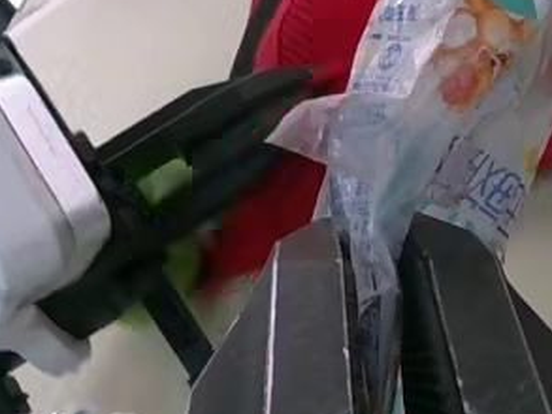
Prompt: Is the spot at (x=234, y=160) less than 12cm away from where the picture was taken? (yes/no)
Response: no

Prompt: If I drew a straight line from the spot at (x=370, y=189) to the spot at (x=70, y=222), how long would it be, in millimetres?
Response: I'd say 90mm.

